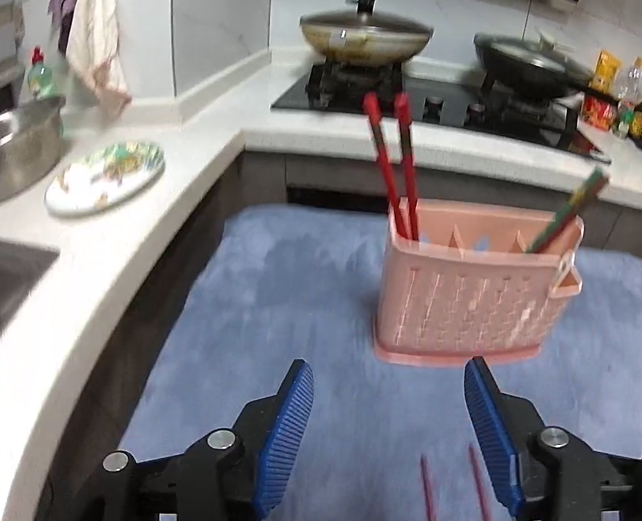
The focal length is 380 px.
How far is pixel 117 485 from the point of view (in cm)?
6.3

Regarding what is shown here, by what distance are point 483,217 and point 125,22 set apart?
2.336 feet

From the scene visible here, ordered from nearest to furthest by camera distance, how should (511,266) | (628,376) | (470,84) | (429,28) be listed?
(511,266)
(628,376)
(429,28)
(470,84)

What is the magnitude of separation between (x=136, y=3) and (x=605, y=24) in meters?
1.29

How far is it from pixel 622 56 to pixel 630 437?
4.035ft

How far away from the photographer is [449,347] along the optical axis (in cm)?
33.9

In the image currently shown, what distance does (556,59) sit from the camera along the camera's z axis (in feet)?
2.18

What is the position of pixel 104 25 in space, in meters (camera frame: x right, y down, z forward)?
(-0.418, -0.420, 0.510)

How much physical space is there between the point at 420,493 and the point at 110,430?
342 mm

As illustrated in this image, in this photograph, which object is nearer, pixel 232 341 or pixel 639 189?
pixel 232 341

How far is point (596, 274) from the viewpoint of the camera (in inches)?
17.60

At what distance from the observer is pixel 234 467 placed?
73 mm

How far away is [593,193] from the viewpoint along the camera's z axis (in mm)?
240

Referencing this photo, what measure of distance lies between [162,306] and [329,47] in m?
0.62

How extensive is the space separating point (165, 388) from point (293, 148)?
47.4cm

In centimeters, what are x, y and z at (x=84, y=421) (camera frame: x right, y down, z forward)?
(-25.6, 16.2, 31.4)

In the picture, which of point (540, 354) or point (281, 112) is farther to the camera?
point (281, 112)

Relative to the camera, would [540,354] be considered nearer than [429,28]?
Yes

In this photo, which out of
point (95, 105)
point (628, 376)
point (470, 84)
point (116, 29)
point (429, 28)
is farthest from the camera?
point (470, 84)

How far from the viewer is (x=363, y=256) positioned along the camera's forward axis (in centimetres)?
47.5

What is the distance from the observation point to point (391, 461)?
28.2 cm

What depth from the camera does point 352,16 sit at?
72.5cm

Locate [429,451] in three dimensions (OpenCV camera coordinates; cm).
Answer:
(8.8, 16.5, 28.6)
